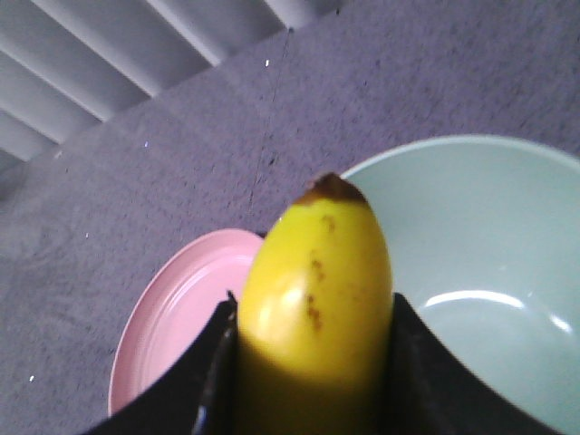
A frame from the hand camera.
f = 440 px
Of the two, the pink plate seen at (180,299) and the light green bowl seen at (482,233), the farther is the pink plate.
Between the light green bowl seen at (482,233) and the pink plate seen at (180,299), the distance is 293 mm.
